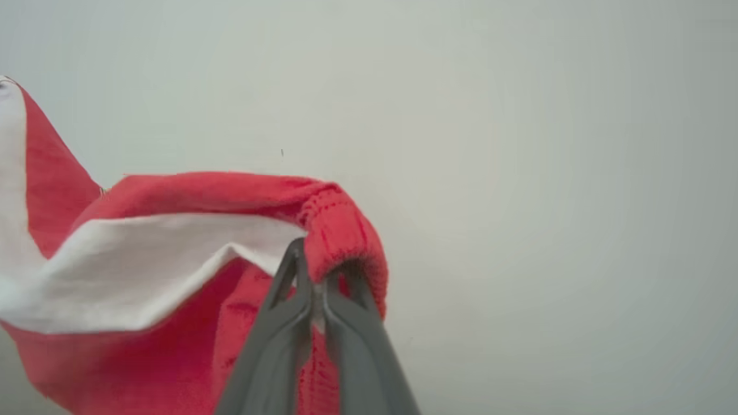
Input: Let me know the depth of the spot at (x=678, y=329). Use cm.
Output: 39.5 cm
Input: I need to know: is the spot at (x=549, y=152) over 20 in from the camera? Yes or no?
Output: no
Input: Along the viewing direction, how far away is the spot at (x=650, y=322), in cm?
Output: 40.3 cm
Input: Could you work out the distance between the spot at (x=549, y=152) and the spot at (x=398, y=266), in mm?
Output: 207 mm
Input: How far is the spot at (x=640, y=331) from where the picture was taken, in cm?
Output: 40.7 cm
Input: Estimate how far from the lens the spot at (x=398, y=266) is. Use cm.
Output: 49.8 cm
